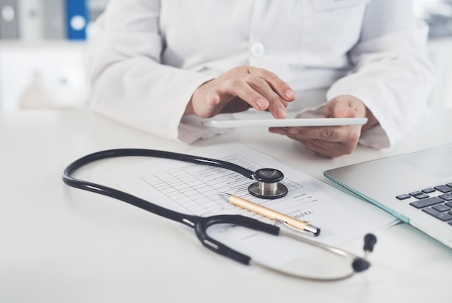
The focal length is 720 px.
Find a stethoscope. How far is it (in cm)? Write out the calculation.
Location: (201, 224)
Opposite edges: (73, 161), (370, 263)
Apparent size = sqrt((370 - 73)**2 + (263 - 161)**2) = 314 px
Physical size ~ 39.0 cm
Distance = focal length * physical size / apparent size = 720 * 39.0 / 314 = 89.4 cm
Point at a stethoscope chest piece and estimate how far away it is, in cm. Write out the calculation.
Location: (268, 184)
Opposite edges: (251, 184), (287, 187)
Apparent size = sqrt((287 - 251)**2 + (187 - 184)**2) = 36 px
Physical size ~ 4.6 cm
Distance = focal length * physical size / apparent size = 720 * 4.6 / 36 = 92.0 cm
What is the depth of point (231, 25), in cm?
129.7
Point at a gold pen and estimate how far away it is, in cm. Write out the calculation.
Location: (270, 213)
Opposite edges: (218, 193), (319, 232)
Apparent size = sqrt((319 - 218)**2 + (232 - 193)**2) = 108 px
Physical size ~ 12.9 cm
Distance = focal length * physical size / apparent size = 720 * 12.9 / 108 = 86.0 cm
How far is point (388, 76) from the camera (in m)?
1.25
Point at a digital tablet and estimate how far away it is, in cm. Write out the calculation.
Location: (287, 122)
Opposite edges: (203, 123), (366, 120)
Apparent size = sqrt((366 - 203)**2 + (123 - 120)**2) = 163 px
Physical size ~ 21.4 cm
Distance = focal length * physical size / apparent size = 720 * 21.4 / 163 = 94.5 cm
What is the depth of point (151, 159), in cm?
105.5
